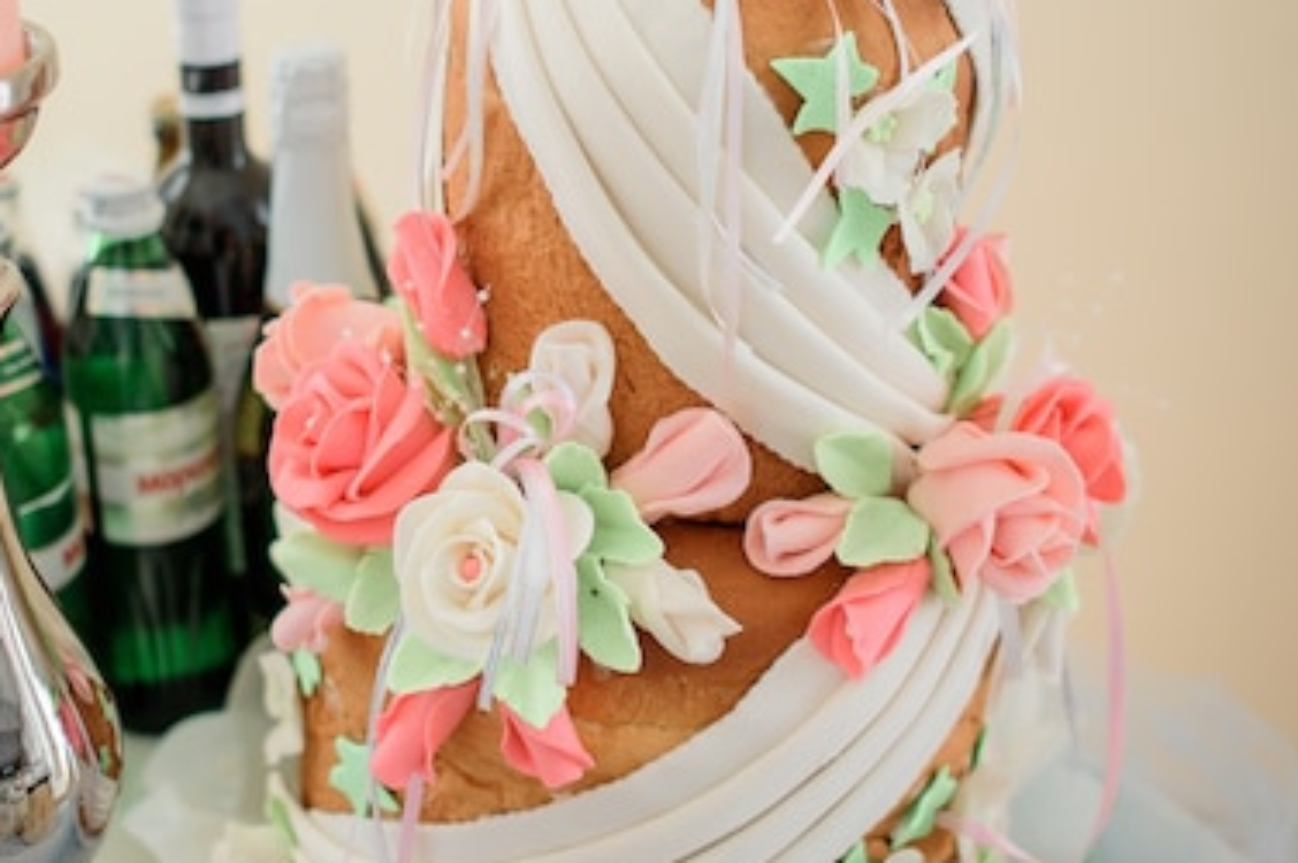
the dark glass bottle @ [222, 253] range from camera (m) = 1.195
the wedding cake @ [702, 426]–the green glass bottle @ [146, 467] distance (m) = 0.312
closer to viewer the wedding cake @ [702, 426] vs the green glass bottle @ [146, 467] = wedding cake
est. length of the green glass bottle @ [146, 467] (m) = 0.212
